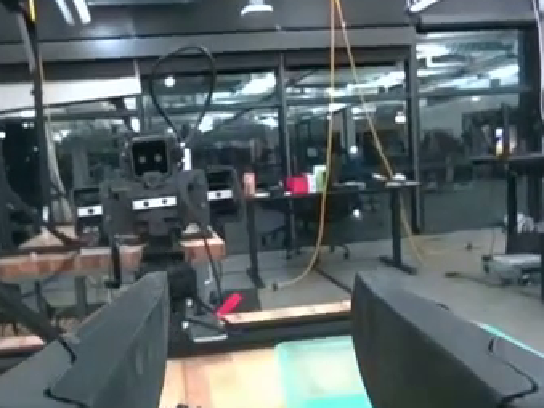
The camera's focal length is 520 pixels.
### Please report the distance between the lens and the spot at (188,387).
About 0.65 m from the camera.

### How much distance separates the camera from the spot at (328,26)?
Maybe 4.84 m.

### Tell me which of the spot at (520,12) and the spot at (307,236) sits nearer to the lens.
The spot at (307,236) is nearer.

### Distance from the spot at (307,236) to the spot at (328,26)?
It comes to 1.91 m.

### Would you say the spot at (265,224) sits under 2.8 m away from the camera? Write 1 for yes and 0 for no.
0

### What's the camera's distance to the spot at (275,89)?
Roughly 4.78 m.

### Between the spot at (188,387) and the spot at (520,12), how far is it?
Somewhere around 5.63 m.

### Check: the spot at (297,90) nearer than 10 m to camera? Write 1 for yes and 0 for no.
1

